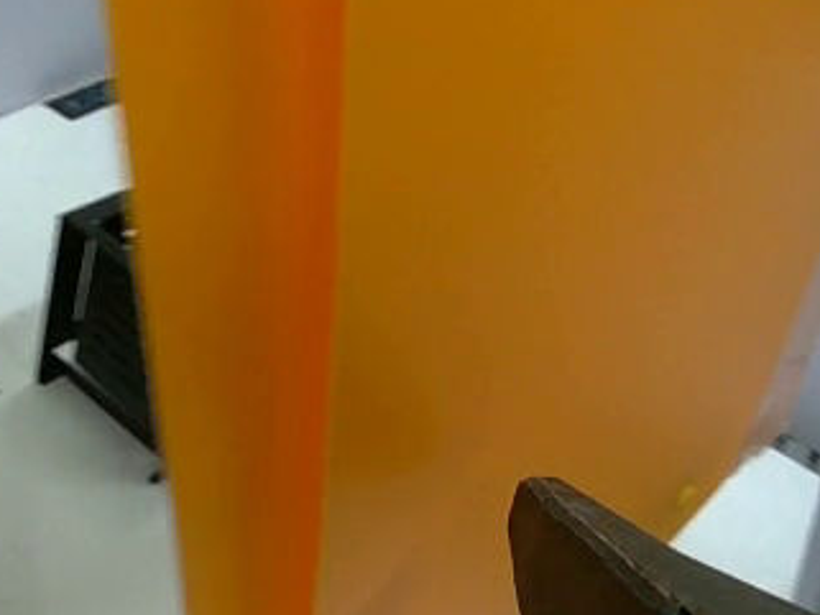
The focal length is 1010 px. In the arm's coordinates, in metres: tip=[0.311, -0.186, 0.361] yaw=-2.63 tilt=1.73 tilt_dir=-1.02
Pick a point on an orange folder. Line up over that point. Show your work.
Orange folder: pixel (501, 57)
Going straight down, the gripper lands at: (233, 497)
Error right in the image ≈ 0.017 m
Error up in the image ≈ 0.014 m
Image right, in the arm's axes = (cos(yaw), sin(yaw)) = (cos(-2.63), sin(-2.63)) = (-0.872, -0.490)
Image up, in the arm's axes = (-sin(yaw), cos(yaw)) = (0.490, -0.872)
Move = error right · image right + error up · image up = 0.017 · (-0.872, -0.490) + 0.014 · (0.490, -0.872) = (-0.008, -0.021) m
Target = tip + move = (0.311, -0.186) + (-0.008, -0.021) = (0.303, -0.207) m
Distance to move = √((-0.008)² + (-0.021)²) = 0.022 m
Lined up to begin with (within 0.02 m)? 0.022 ≥ 0.02, so no
